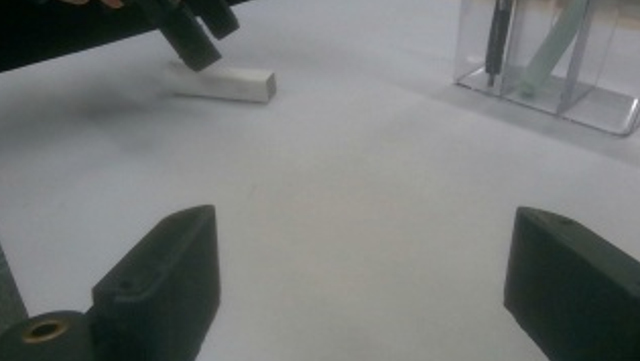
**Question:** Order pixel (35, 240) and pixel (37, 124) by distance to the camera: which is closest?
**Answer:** Closer: pixel (35, 240)

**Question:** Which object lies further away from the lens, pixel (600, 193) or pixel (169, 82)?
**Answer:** Pixel (169, 82) is further away.

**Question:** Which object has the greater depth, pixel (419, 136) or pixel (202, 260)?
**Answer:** I'd go with pixel (419, 136).

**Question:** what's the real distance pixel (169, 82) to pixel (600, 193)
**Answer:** Roughly 0.310 m in a straight line.

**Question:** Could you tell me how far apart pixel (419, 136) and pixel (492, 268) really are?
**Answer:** Estimated: 0.116 m.

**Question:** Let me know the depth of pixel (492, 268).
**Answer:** 0.198 m, roughly.

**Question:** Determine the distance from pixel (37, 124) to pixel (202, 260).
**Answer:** Approximately 0.331 m.

